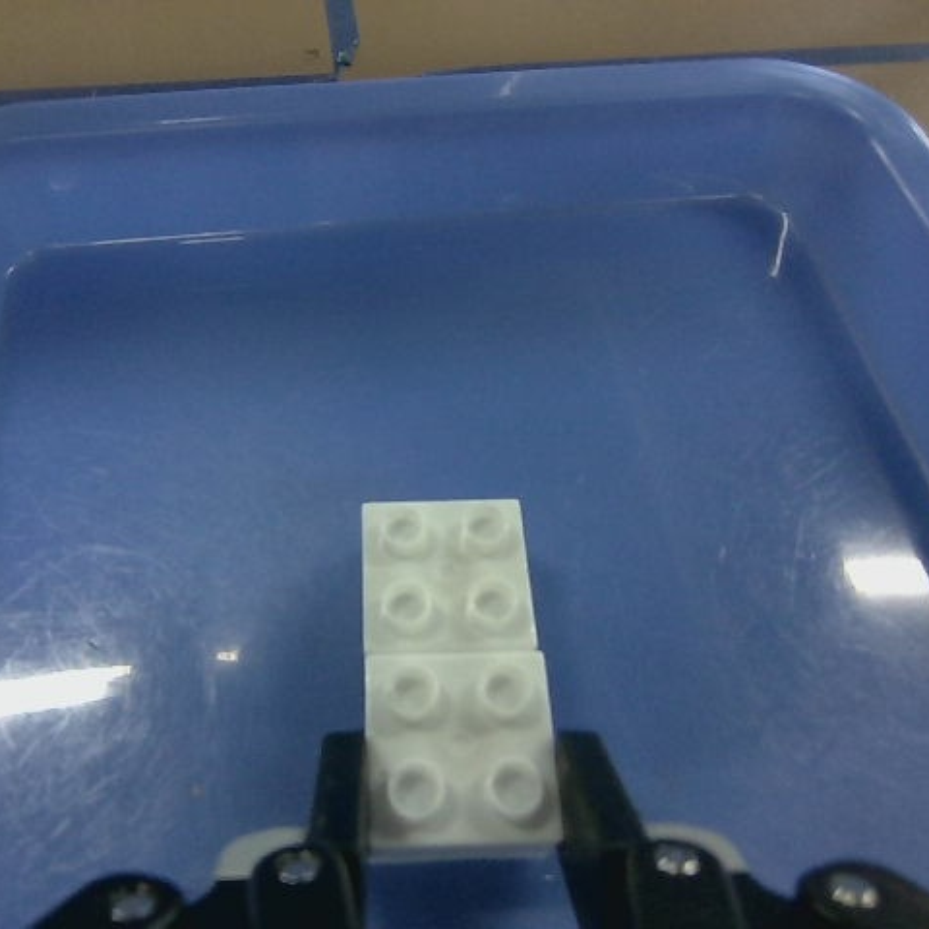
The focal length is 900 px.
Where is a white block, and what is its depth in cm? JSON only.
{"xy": [444, 566], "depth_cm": 17.3}
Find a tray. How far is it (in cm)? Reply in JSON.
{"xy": [686, 308], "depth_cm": 23.9}
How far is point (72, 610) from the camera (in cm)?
19.0
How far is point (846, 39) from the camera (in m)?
0.31
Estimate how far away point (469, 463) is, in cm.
21.1
